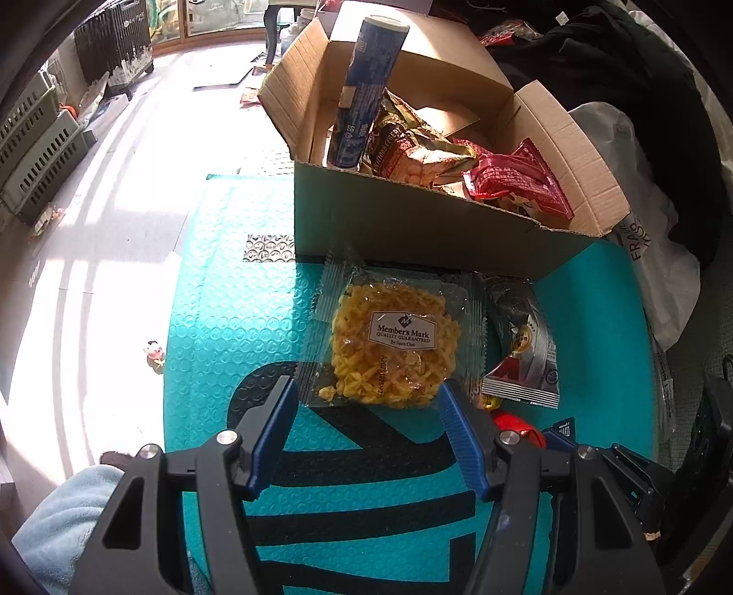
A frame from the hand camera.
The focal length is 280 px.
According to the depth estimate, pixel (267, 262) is 7.4 inches from the camera.
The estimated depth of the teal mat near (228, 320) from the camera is 6.7 inches.
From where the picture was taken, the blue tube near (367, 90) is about 5.4 inches away.
